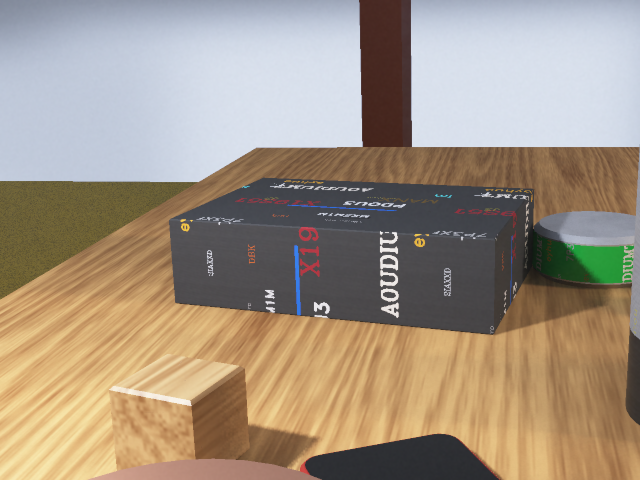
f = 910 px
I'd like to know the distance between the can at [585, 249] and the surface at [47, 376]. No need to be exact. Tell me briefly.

Best guess: 34 cm.

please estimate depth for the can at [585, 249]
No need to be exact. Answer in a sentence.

It's roughly 60 cm from the lens.

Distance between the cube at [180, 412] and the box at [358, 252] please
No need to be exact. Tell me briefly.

Looks like 21 cm.

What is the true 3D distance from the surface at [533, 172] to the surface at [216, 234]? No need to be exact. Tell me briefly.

Estimated: 53 cm.

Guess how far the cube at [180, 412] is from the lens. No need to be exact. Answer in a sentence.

Its depth is about 36 cm.

